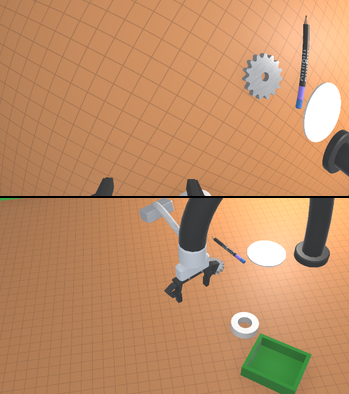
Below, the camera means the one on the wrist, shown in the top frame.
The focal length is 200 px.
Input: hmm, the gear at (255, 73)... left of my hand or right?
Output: Right.
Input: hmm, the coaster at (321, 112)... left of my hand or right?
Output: Right.
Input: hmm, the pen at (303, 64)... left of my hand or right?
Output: Right.
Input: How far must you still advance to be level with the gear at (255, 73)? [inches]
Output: 2.9 inches.
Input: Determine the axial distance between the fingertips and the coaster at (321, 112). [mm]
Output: 82 millimetres.
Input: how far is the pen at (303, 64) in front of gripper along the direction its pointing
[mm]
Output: 78 millimetres.
